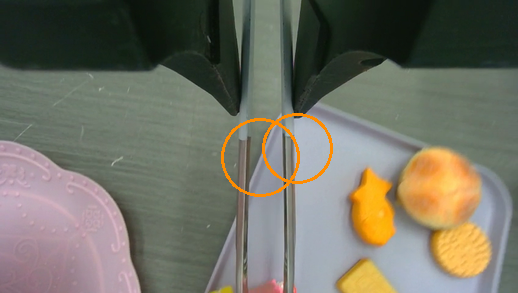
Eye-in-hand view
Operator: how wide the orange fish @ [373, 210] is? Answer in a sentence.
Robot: Edge to edge, the orange fish @ [373, 210] spans 35 mm.
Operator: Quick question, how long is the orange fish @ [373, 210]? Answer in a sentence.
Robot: At its longest, the orange fish @ [373, 210] measures roughly 65 mm.
